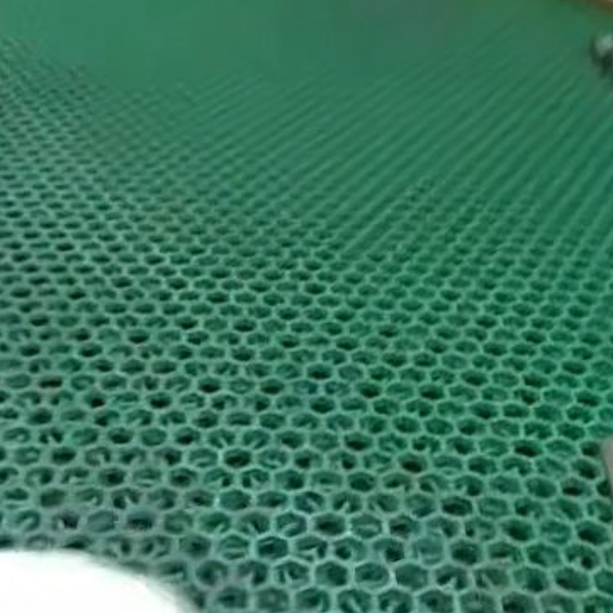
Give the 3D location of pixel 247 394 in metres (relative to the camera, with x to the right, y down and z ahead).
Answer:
(-0.022, 0.033, 0.371)

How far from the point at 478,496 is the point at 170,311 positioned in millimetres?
155

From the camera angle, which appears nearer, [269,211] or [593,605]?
[593,605]

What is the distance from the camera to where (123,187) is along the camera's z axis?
1.678 feet

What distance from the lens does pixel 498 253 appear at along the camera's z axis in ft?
1.550

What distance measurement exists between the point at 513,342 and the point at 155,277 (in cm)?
15.6

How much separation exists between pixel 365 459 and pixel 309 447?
0.020m

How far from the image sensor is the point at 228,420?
0.357 m

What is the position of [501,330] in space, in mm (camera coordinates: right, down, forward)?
(82, 10, 419)

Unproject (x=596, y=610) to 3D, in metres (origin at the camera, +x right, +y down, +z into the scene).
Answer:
(0.086, 0.090, 0.293)

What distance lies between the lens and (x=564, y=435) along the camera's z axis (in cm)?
36.2

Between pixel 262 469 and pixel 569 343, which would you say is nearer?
pixel 262 469

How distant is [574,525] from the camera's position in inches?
12.74

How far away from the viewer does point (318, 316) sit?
16.50 inches

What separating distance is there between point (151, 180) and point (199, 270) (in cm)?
9.7

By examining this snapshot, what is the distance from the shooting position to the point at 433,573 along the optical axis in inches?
11.88

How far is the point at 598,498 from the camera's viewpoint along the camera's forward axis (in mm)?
336

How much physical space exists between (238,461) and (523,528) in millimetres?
97

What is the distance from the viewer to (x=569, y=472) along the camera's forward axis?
0.346 meters

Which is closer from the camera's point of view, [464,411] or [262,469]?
[262,469]

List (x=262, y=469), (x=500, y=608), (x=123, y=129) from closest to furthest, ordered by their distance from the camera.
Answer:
(x=500, y=608)
(x=262, y=469)
(x=123, y=129)

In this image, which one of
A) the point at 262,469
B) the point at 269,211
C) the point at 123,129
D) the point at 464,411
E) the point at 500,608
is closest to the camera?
the point at 500,608

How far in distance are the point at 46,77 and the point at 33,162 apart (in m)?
0.106
